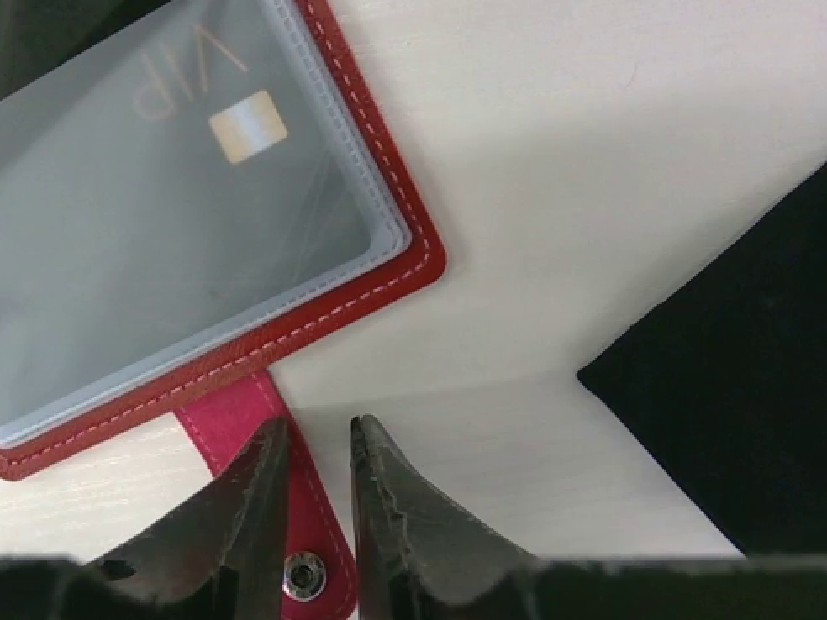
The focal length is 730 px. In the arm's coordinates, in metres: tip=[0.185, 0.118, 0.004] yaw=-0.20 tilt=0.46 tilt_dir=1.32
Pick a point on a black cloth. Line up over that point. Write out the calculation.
Black cloth: pixel (821, 385)
Where the gripper would land: (317, 424)
Offset right in the picture ≈ 0.096 m
Offset up in the picture ≈ 0.013 m
Picture right, in the arm's axes = (cos(yaw), sin(yaw)) = (cos(-0.20), sin(-0.20)) = (0.980, -0.199)
Picture up, in the arm's axes = (-sin(yaw), cos(yaw)) = (0.199, 0.980)
Move = offset right × picture right + offset up × picture up = 0.096 × (0.980, -0.199) + 0.013 × (0.199, 0.980) = (0.097, -0.006) m
Goal = tip + move = (0.185, 0.118) + (0.097, -0.006) = (0.282, 0.112) m
Length of the move = √(0.097² + (-0.006)²) = 0.097 m
Lined up before the move (within 0.02 m)? 0.097 ≥ 0.02, so no
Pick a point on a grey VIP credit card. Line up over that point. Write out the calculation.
Grey VIP credit card: pixel (153, 202)
Where the gripper would land: (317, 424)
Offset right in the picture ≈ -0.028 m
Offset up in the picture ≈ 0.048 m
Picture right, in the arm's axes = (cos(yaw), sin(yaw)) = (cos(-0.20), sin(-0.20)) = (0.980, -0.199)
Picture up, in the arm's axes = (-sin(yaw), cos(yaw)) = (0.199, 0.980)
Move = offset right × picture right + offset up × picture up = -0.028 × (0.980, -0.199) + 0.048 × (0.199, 0.980) = (-0.018, 0.053) m
Goal = tip + move = (0.185, 0.118) + (-0.018, 0.053) = (0.167, 0.171) m
Length of the move = √((-0.018)² + 0.053²) = 0.056 m
Lined up before the move (within 0.02 m)? 0.056 ≥ 0.02, so no
